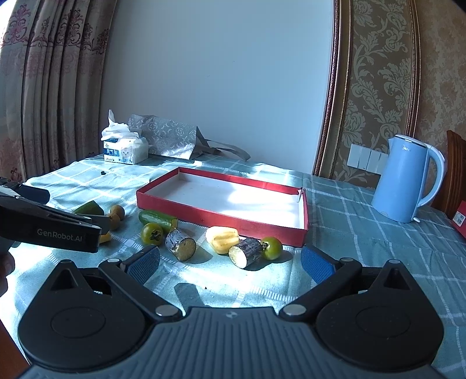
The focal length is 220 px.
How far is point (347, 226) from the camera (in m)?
0.420
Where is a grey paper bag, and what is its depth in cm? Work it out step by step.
Position in the image: (172, 138)
Edge pixels: (184, 159), (192, 125)
Size in pixels = √((192 - 184)² + (159 - 125)²) = 35 px
Real size ≈ 11.4 cm
Distance from the camera = focal length · real size / size in pixels = 220 · 11.4 / 35 = 71.7 cm
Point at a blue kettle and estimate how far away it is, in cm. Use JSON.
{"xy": [398, 198], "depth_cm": 46.3}
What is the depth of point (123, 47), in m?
0.932
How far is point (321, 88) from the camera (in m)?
0.754
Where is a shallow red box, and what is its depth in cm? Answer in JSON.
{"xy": [259, 208], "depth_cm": 44.7}
